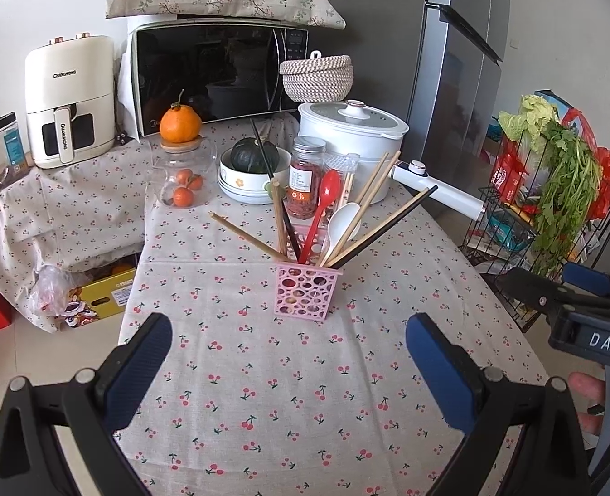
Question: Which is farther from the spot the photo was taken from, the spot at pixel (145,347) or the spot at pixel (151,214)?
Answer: the spot at pixel (151,214)

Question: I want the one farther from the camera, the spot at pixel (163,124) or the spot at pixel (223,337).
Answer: the spot at pixel (163,124)

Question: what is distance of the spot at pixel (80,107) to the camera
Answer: 38.5 cm

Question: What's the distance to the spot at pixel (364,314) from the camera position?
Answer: 37.6 cm

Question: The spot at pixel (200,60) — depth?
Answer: 47.1 cm

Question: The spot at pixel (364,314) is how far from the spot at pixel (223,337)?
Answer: 19.1 cm

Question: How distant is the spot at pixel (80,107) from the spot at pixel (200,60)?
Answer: 28.4 cm

